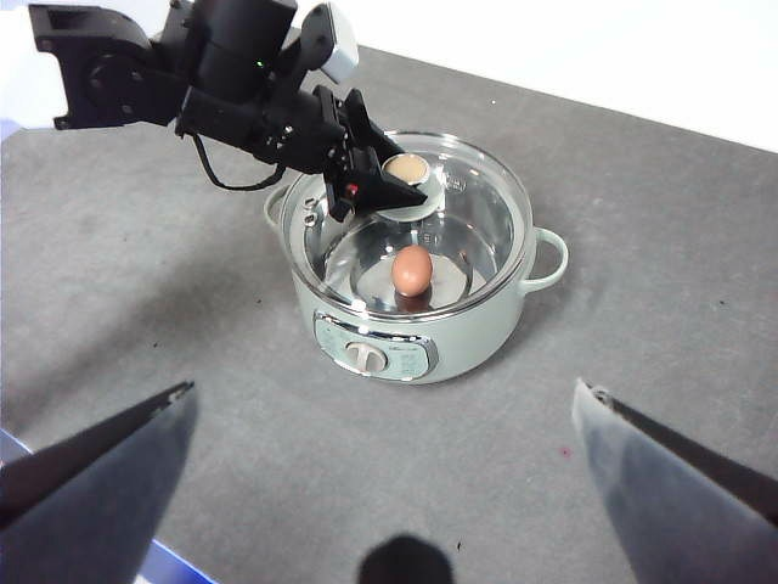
The fingertips would draw even with the pot near (486, 329) after a forward move of 0.344 m.
Relative to the end effector, the pot near (486, 329) falls on the right.
To be in line with the orange-brown egg near (412, 269), the fingertips should slide 0.015 m right.
